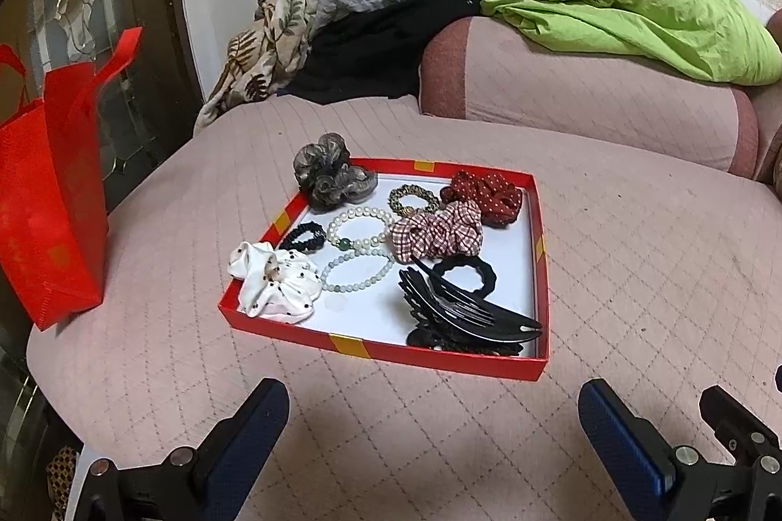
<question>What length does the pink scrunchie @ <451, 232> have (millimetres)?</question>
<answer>80</answer>
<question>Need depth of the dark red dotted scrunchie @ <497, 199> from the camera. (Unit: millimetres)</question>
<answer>335</answer>
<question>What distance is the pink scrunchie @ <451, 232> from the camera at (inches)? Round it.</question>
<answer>12</answer>
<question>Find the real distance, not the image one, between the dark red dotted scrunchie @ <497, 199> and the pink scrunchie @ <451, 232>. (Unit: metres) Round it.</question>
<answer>0.07</answer>
